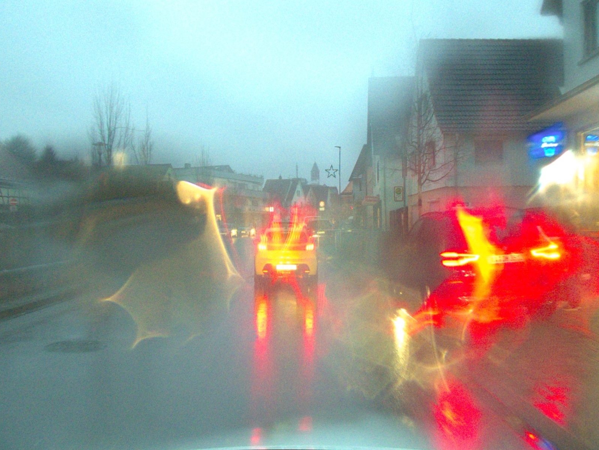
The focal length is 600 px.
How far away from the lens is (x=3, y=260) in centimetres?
1217

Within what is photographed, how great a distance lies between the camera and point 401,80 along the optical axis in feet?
46.2

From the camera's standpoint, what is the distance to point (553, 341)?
773 cm

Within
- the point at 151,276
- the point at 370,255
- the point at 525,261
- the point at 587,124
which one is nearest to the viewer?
the point at 525,261

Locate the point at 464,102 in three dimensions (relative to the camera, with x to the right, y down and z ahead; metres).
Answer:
(7.45, -5.26, 27.44)

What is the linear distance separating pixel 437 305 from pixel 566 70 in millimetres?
7933

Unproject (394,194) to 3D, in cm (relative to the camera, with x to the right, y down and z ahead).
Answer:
(609, -187, 3913)

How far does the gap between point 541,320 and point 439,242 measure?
1891 millimetres

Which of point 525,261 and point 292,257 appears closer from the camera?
point 525,261

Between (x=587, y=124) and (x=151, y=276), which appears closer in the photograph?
(x=587, y=124)

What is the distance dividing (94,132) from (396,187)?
1779 cm

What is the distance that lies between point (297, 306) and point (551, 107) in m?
7.32

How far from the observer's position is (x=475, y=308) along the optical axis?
8401 millimetres

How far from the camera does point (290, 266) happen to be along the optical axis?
1538 cm

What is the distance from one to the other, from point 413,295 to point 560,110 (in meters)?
5.27

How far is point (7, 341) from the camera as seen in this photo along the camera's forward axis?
7.70m

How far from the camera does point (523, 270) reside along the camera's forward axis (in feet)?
27.5

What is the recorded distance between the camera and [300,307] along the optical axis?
1541 centimetres

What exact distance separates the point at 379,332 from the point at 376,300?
3.65 metres

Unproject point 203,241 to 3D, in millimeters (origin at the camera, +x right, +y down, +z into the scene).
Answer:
(-8517, 1393, 53146)

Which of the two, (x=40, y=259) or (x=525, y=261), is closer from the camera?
(x=525, y=261)

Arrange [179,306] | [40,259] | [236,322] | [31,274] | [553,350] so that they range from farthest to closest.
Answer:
[40,259]
[31,274]
[179,306]
[236,322]
[553,350]

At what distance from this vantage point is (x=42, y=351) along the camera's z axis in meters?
7.15
